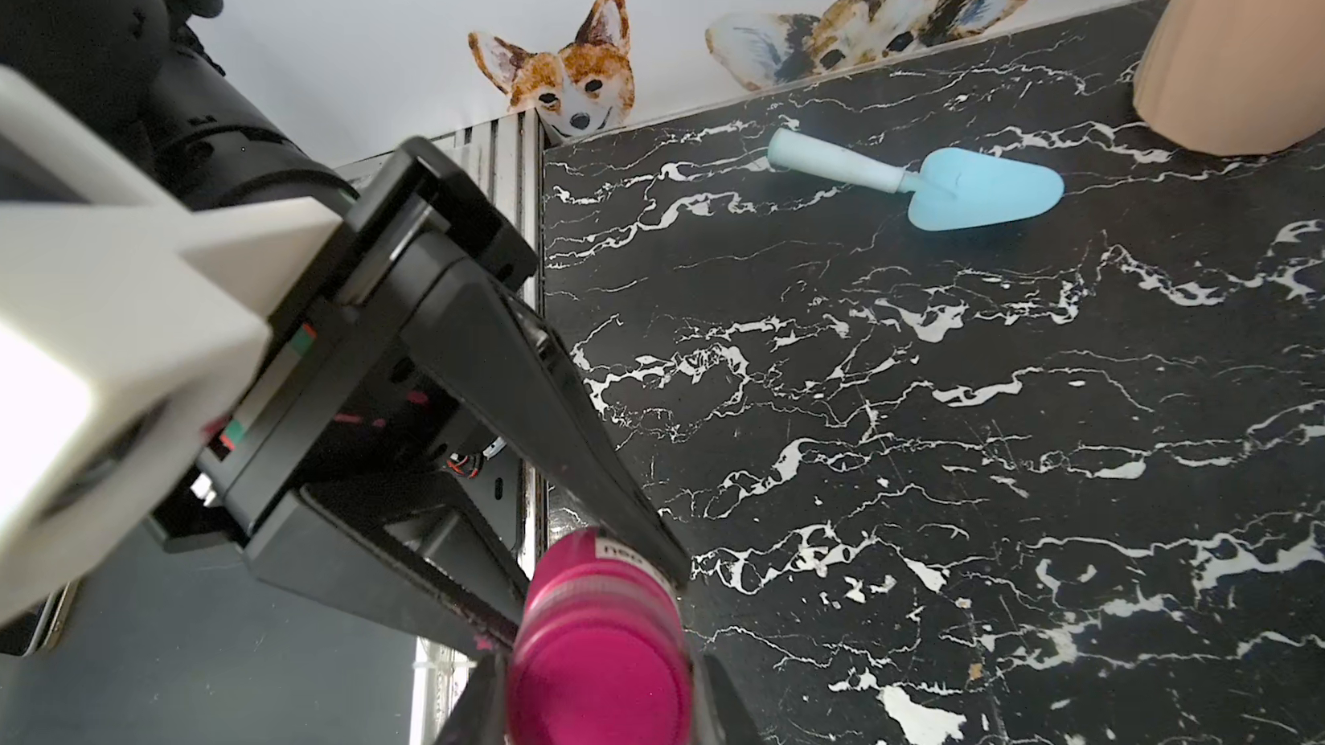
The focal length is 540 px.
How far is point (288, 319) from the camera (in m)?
0.11
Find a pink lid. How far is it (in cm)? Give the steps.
Location: (602, 673)
Endpoints: (511, 667), (687, 667)
Size in pixels = 687 - 511 = 176 px
True size: about 2.8 cm
Depth = focal length * true size / size in pixels = 540 * 2.8 / 176 = 8.6 cm
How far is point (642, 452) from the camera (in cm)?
39.5
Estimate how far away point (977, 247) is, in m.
0.39
